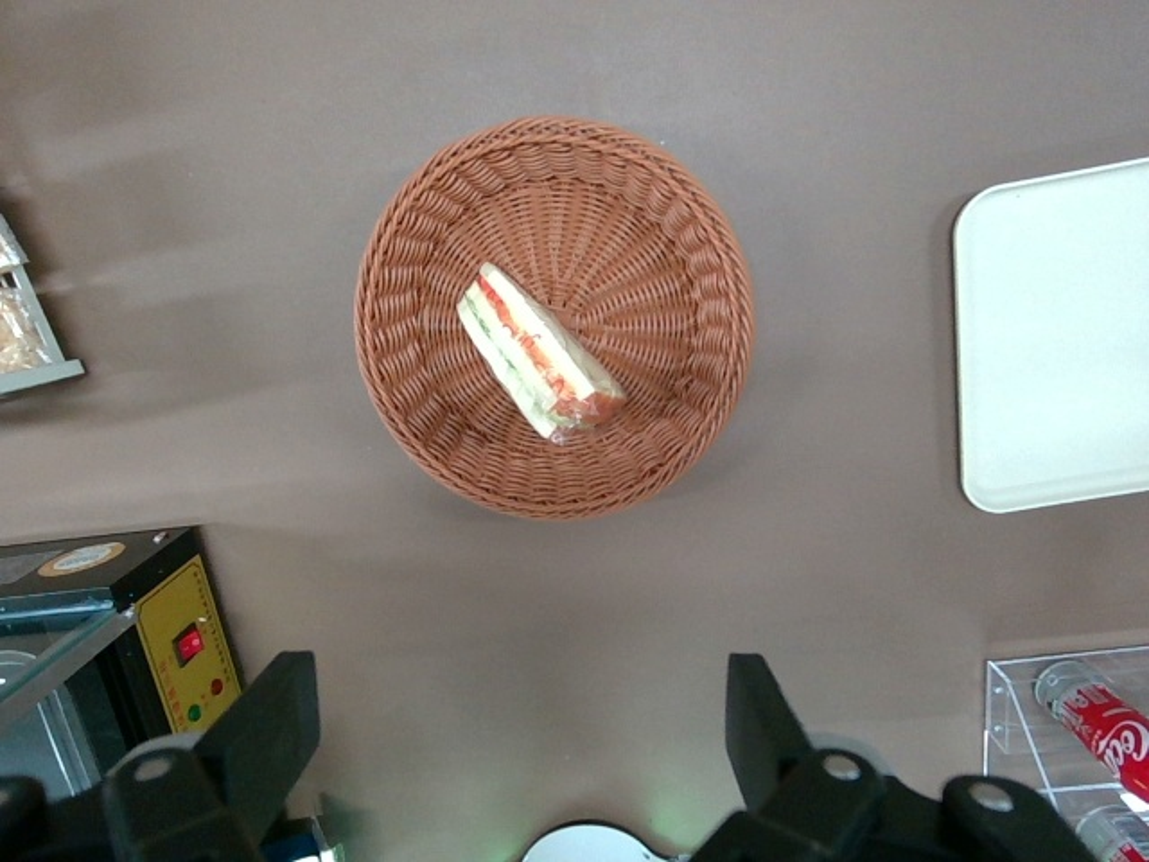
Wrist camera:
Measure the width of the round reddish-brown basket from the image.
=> 29.1 cm
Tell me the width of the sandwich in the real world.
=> The sandwich: about 5.8 cm.
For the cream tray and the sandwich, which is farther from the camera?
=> The cream tray is the farther one.
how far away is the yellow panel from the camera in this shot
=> It's roughly 57.5 cm from the lens.
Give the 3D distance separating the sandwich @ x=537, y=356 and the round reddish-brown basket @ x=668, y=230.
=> About 14.6 cm apart.
